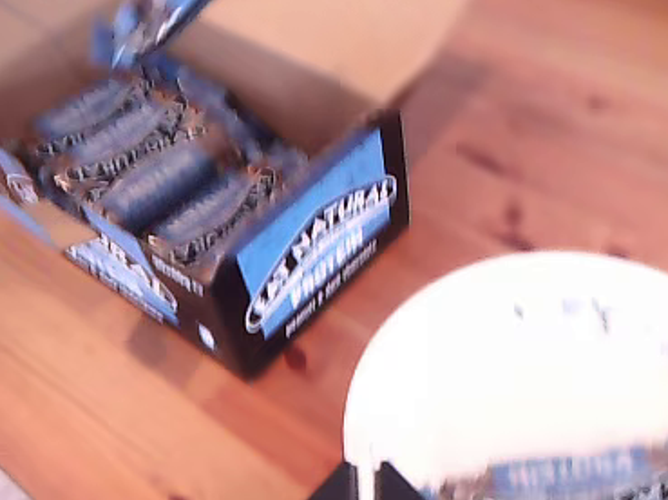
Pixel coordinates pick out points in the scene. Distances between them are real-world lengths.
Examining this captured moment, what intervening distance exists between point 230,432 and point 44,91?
26.5 cm

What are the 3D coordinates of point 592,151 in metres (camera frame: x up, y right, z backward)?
(0.061, 0.162, -0.515)

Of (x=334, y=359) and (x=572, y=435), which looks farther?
(x=334, y=359)

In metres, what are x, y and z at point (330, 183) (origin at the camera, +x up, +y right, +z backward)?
(0.032, -0.002, -0.404)

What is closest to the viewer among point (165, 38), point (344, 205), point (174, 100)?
point (165, 38)

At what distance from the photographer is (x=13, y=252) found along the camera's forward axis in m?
0.53

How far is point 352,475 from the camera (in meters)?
0.12

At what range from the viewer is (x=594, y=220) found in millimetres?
477

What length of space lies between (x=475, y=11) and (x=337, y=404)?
1.158ft

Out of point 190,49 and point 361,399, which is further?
point 190,49

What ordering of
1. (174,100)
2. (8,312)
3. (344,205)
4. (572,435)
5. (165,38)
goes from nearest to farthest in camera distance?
(165,38) → (572,435) → (344,205) → (8,312) → (174,100)

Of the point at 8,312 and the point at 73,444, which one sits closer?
the point at 73,444

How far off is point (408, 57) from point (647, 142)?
0.18m

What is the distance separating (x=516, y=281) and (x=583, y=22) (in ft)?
0.89

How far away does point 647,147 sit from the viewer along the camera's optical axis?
51.0 cm

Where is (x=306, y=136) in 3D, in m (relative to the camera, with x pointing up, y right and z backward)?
(0.069, -0.017, -0.513)

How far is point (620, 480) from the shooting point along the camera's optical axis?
33.6 centimetres

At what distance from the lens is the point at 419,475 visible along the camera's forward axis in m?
0.37

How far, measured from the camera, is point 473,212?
0.49m

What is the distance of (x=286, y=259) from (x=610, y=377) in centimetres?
16.9

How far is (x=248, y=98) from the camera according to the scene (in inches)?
21.05

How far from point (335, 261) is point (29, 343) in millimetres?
185

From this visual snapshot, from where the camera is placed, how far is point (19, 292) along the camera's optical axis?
19.84 inches
